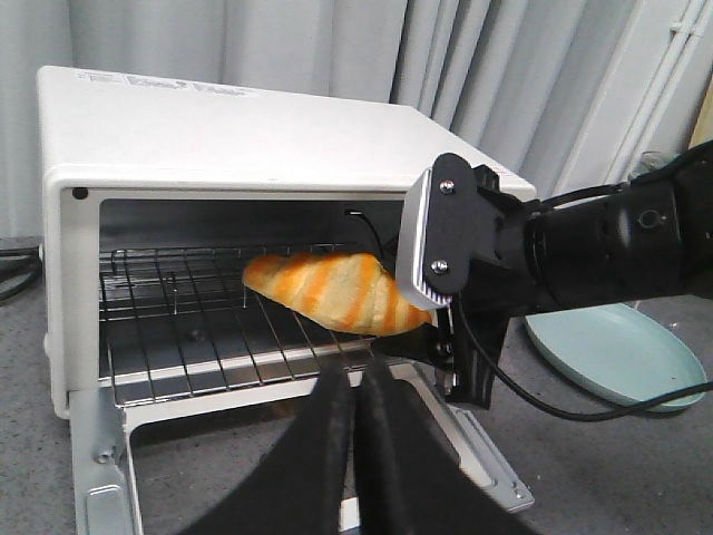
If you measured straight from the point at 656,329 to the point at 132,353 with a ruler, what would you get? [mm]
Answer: 583 mm
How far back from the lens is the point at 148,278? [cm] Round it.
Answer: 52 cm
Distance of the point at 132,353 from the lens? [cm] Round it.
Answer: 42 cm
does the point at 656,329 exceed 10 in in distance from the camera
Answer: yes
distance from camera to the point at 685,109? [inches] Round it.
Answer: 40 in
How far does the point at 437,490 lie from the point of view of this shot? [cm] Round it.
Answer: 7 cm
